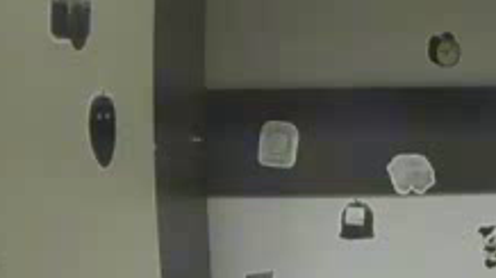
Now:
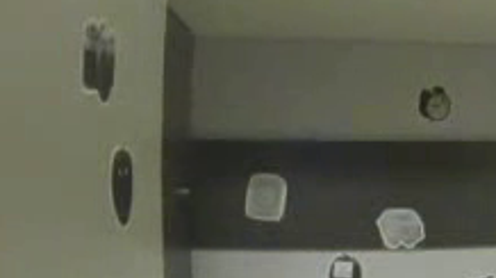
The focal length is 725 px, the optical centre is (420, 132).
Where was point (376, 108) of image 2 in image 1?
[387, 55]
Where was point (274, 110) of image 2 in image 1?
[286, 59]
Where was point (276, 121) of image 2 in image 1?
[288, 70]
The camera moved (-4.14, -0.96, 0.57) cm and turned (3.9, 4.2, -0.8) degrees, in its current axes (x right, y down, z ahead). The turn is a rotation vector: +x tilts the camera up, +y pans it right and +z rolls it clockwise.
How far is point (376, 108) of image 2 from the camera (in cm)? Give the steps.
Same point in image 1: (387, 55)
Lens distortion: too large to triangulate
Estimated depth ≈ 69.4 cm
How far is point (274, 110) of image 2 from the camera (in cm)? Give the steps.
Same point in image 1: (286, 59)
Lens distortion: too large to triangulate
Estimated depth ≈ 67.3 cm
